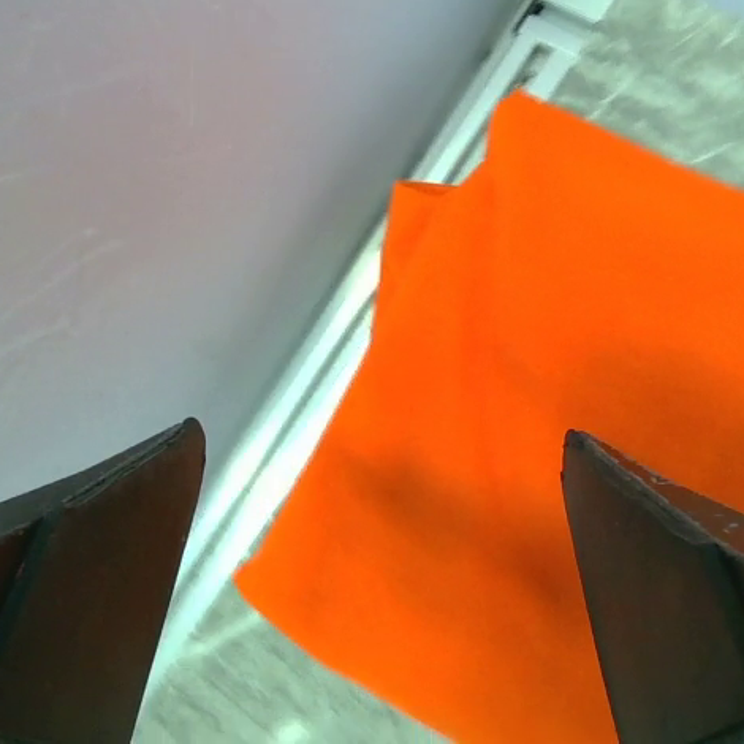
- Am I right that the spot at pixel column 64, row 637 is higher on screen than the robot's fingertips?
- No.
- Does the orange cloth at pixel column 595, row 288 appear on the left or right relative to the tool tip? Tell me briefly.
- I'd say right.
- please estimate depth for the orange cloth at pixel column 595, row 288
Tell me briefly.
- Close to 8.9 inches.
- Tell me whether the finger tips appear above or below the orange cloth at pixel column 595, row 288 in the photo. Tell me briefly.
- In the photo, the finger tips are below the orange cloth at pixel column 595, row 288.
